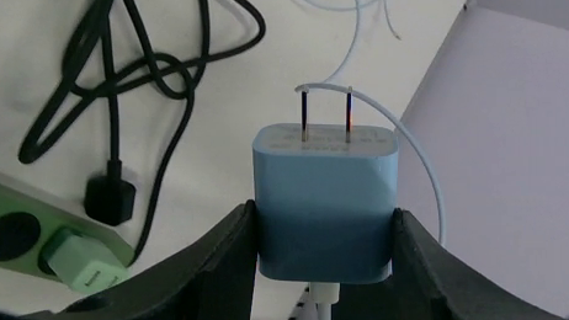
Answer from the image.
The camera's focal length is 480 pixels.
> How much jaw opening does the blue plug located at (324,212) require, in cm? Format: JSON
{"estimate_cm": 3.9}
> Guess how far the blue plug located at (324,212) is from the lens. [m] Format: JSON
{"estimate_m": 0.136}
